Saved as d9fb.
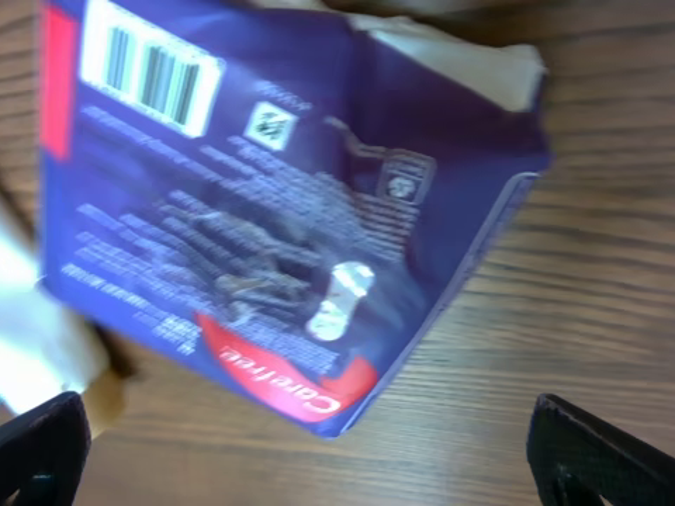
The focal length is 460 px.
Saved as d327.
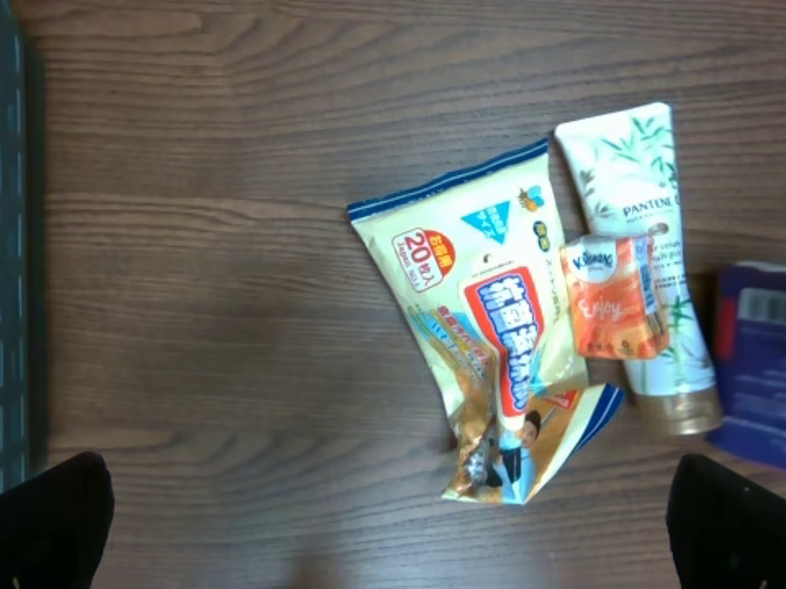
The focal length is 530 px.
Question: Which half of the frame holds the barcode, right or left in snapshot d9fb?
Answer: left

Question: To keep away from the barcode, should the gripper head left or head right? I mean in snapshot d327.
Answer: left

